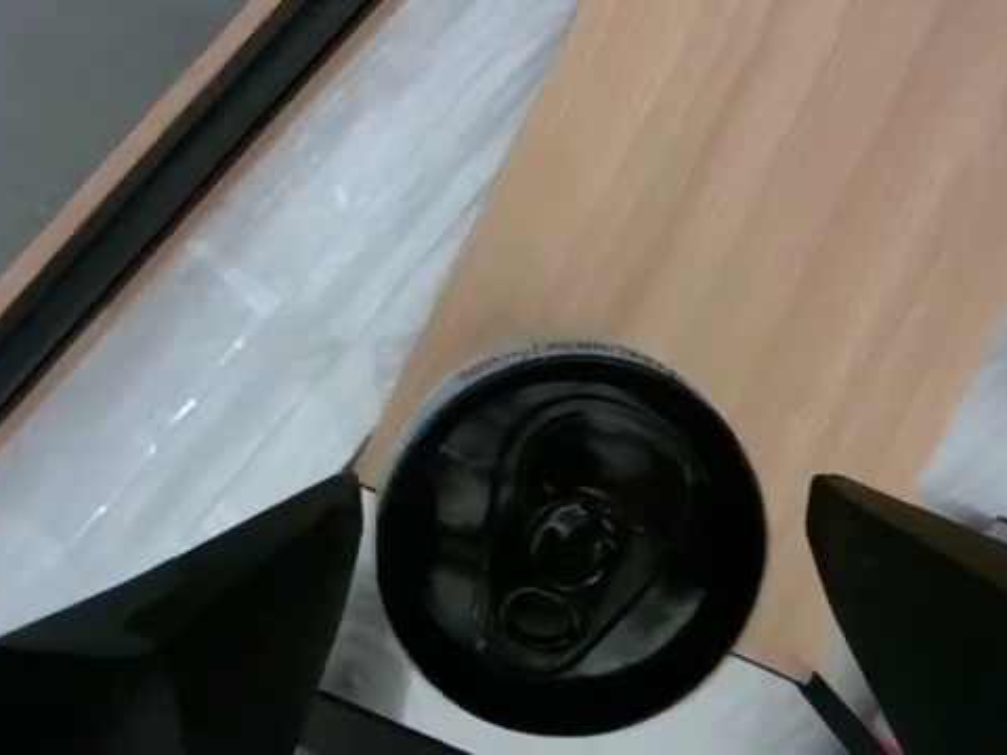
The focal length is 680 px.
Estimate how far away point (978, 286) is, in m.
0.252
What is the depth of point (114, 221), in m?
0.265
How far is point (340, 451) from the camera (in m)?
0.291
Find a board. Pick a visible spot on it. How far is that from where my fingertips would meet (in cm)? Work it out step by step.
Where the fingertips would meet: at (578, 502), depth: about 11.0 cm
Board: at (791, 175), depth: about 24.4 cm
Forward = object depth - fingertip depth = 24.4 - 11.0 = 13.4 cm
Right of the fingertips: about 9.0 cm
Down from the fingertips: about -9.5 cm
Distance = sqrt(forward^2 + right^2 + down^2) = sqrt(13.4^2 + 9.0^2 + (-9.5)^2) = 18.7 cm
